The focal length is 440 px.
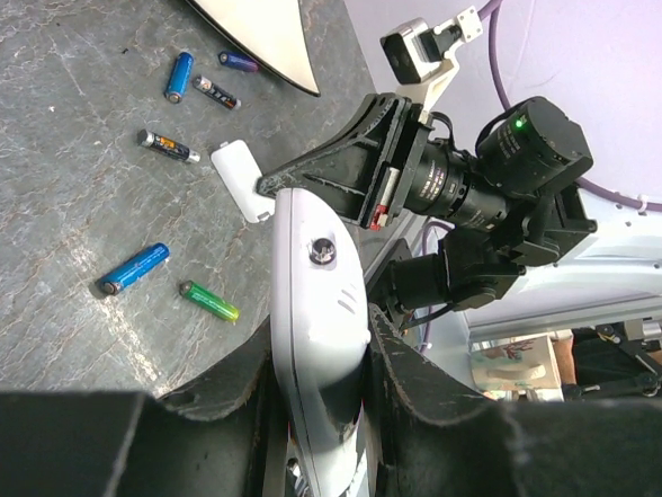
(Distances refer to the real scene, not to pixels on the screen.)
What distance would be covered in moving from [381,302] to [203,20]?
32.7 cm

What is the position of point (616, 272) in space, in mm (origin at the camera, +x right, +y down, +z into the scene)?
(300, 25, 458)

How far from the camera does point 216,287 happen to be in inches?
11.60

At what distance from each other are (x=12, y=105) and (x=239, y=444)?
0.727 ft

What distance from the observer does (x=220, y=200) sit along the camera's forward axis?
320 millimetres

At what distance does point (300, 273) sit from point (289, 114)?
1.271 ft

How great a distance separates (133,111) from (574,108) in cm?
67.0

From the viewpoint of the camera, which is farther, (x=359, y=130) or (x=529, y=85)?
(x=529, y=85)

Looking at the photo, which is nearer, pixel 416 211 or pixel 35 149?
pixel 35 149

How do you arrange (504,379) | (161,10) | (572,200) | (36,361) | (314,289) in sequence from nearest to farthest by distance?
1. (314,289)
2. (36,361)
3. (161,10)
4. (572,200)
5. (504,379)

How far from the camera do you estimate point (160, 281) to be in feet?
0.838

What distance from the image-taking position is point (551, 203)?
37.0cm

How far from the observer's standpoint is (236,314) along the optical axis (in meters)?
0.294

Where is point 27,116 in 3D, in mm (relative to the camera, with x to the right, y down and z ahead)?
(-146, -63, 212)

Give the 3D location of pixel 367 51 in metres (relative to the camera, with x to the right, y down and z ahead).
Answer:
(0.061, -0.330, 0.740)

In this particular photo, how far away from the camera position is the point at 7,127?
202mm

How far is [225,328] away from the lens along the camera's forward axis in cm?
29.3

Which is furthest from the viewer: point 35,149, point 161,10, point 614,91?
point 614,91

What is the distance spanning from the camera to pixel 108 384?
0.698 ft

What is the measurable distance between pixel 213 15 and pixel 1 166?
0.212 meters

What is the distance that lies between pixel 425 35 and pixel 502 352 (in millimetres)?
646

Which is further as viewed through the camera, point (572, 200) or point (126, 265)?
point (572, 200)

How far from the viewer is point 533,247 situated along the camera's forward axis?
37.5 centimetres
